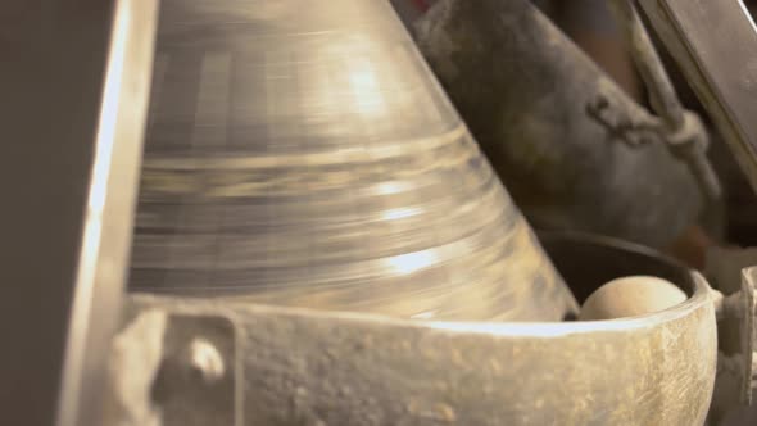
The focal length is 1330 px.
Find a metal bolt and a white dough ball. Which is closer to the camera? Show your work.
Metal bolt: pixel (205, 359), depth: about 71.6 cm
White dough ball: pixel (630, 298), depth: about 94.7 cm
Depths: 71.6 < 94.7
Closer: metal bolt
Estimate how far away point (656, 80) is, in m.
1.209
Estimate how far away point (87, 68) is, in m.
0.690
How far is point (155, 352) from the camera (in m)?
0.711
